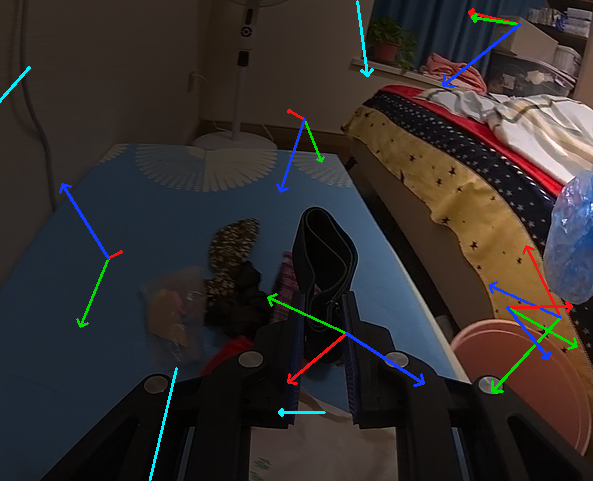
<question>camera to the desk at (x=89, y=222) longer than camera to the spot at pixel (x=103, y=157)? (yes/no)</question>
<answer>no</answer>
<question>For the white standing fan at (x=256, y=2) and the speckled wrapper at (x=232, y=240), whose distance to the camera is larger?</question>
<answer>The white standing fan, by depth.</answer>
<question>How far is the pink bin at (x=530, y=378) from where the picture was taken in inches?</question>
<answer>Around 13.2 inches.</answer>
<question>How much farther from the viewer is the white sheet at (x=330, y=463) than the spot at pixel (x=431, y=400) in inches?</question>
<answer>The white sheet at (x=330, y=463) is 4.5 inches farther back.</answer>
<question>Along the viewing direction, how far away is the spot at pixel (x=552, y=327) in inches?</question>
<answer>I'd estimate 12.8 inches.</answer>
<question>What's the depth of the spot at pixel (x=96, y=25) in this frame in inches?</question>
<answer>It's 12.5 inches away.</answer>
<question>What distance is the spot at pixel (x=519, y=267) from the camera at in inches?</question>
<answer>The depth is 15.9 inches.</answer>
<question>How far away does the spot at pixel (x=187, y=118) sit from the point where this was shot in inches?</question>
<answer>The spot at pixel (x=187, y=118) sits about 47.7 inches away.</answer>
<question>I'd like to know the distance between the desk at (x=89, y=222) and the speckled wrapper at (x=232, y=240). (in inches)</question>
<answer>The distance is about 7.8 inches.</answer>
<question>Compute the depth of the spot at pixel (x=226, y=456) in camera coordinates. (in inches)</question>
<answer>The spot at pixel (x=226, y=456) sits about 2.0 inches away.</answer>
